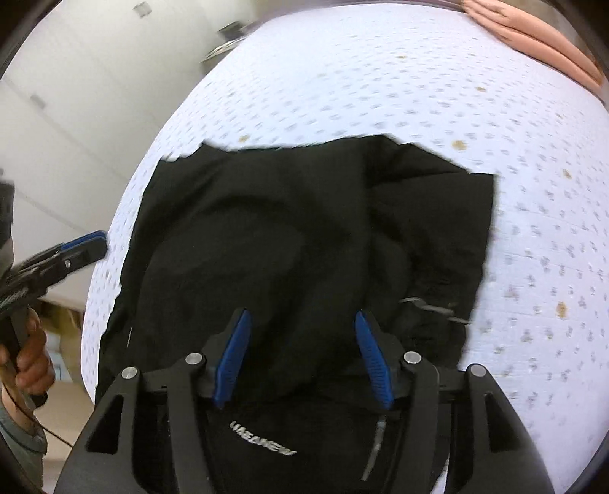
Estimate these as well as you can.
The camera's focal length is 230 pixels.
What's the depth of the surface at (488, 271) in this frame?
189 mm.

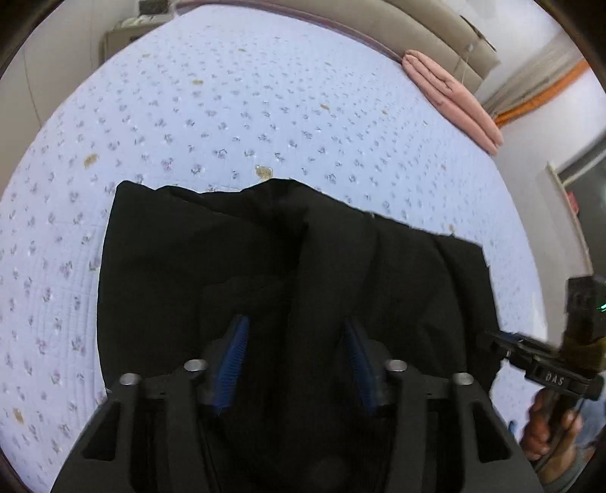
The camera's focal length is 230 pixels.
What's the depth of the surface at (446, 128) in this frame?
657 mm.

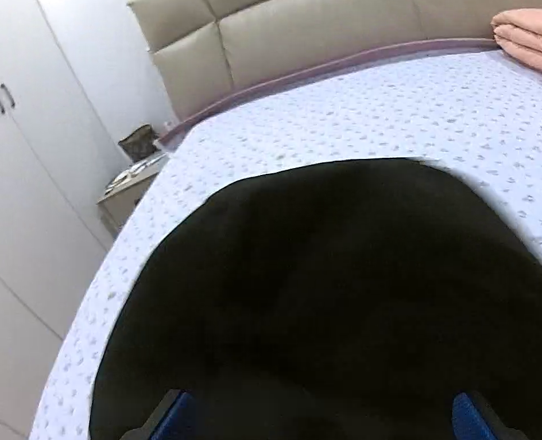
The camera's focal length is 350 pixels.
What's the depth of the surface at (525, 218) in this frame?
348 mm.

